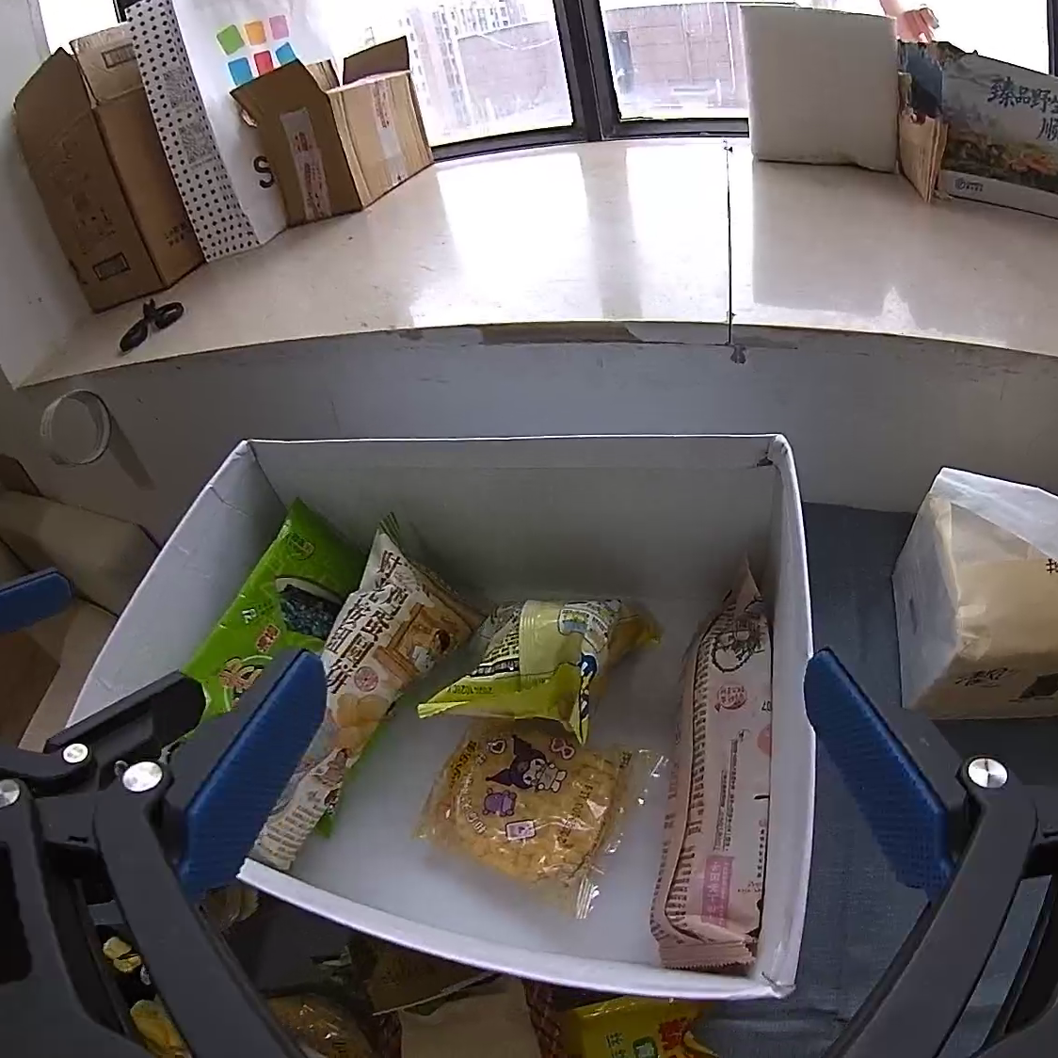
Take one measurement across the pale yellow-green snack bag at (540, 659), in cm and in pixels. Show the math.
Real size ≈ 5.1 cm
Edges: (532, 716), (549, 602)
Size in pixels = sqrt((549 - 532)^2 + (716 - 602)^2) = 115 px
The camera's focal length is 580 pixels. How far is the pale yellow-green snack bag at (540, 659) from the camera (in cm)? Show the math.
Distance from the camera = focal length * real size / size in pixels = 580 * 5.1 / 115 = 25.7 cm
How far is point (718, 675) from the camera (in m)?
0.227
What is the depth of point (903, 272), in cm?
31.0
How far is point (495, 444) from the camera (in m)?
0.262
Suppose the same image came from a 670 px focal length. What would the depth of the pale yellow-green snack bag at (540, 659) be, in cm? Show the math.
Distance from the camera = focal length * real size / size in pixels = 670 * 5.1 / 115 = 29.7 cm
